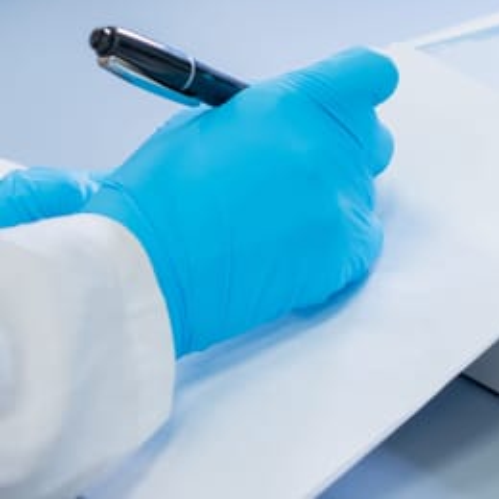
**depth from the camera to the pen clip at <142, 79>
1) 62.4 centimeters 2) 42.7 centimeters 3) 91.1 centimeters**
3) 91.1 centimeters

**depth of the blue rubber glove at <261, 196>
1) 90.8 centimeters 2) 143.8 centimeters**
1) 90.8 centimeters

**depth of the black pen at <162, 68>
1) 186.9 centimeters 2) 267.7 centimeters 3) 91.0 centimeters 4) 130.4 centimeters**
3) 91.0 centimeters

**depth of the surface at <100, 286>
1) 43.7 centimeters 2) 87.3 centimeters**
2) 87.3 centimeters

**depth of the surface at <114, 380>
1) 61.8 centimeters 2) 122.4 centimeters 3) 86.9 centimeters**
3) 86.9 centimeters

